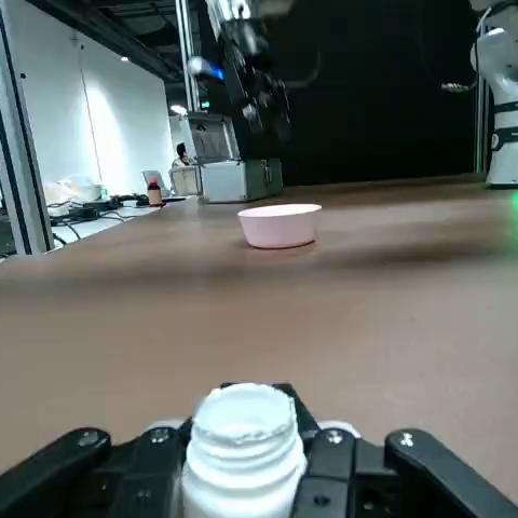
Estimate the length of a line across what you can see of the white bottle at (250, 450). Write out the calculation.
Actual span: about 2.9 cm
Endpoints: (186, 450), (302, 450)
Span in pixels = 302 - 186 = 116 px
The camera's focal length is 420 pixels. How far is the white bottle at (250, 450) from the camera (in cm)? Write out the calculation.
Distance from the camera = focal length * actual span / span in pixels = 420 * 2.9 / 116 = 10.5 cm
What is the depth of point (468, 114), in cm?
168.1
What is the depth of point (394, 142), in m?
1.723
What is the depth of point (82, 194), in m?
1.525
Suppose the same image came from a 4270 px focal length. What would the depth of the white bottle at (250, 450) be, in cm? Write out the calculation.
Distance from the camera = focal length * actual span / span in pixels = 4270 * 2.9 / 116 = 106.8 cm
